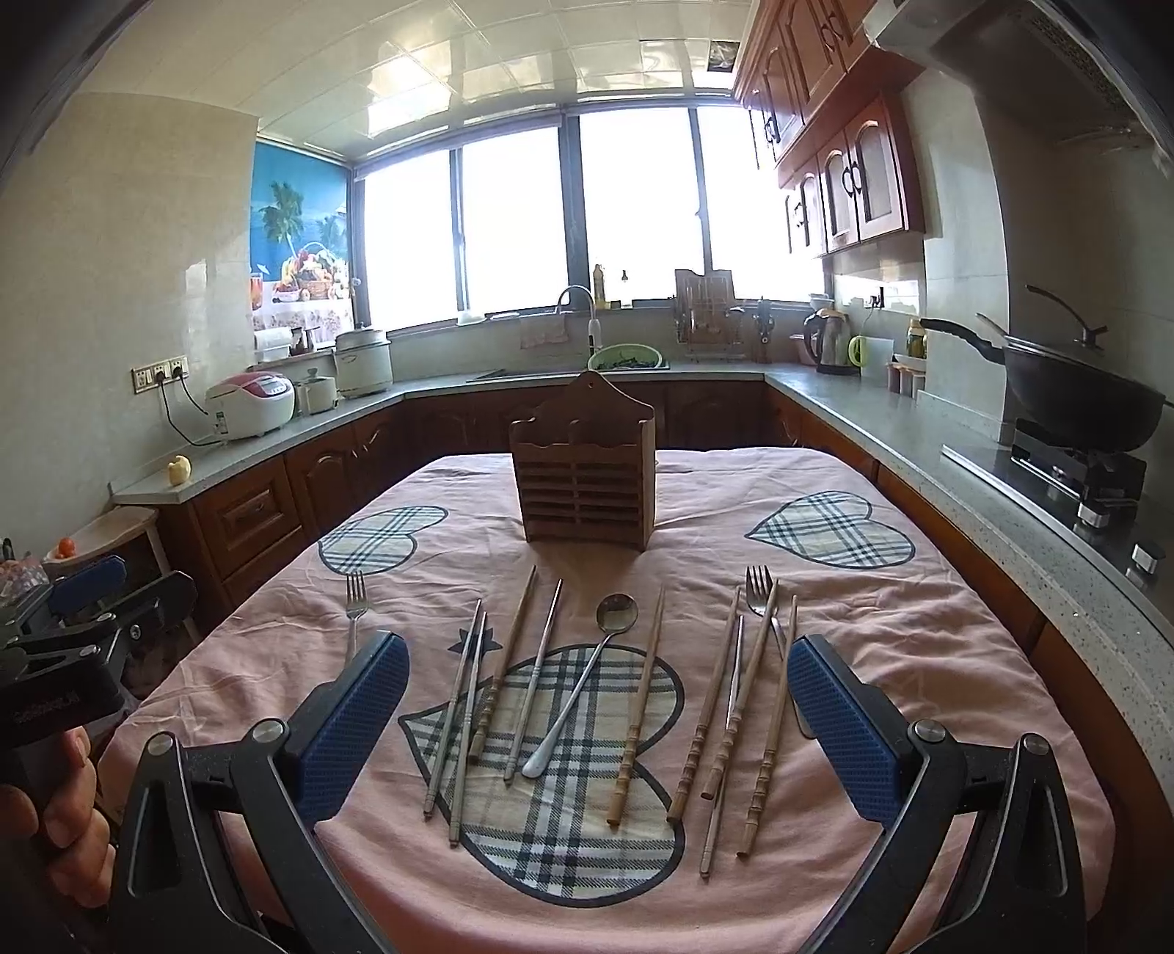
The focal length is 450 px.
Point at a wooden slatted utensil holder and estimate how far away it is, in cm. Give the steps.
Location: (585, 474)
Edge pixels: (580, 542), (583, 371)
Size in the image = √((583 - 580)² + (542 - 371)²) = 171 px
Actual size ≈ 19.4 cm
Depth = focal length · actual size / size in the image = 450 · 19.4 / 171 = 51.1 cm
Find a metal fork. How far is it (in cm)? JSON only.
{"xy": [354, 613], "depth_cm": 38.9}
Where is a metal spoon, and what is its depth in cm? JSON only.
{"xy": [584, 683], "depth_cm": 30.5}
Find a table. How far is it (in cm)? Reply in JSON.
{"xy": [918, 624], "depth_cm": 29.5}
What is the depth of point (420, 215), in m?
2.075
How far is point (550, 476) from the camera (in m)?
0.485
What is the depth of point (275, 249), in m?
1.515
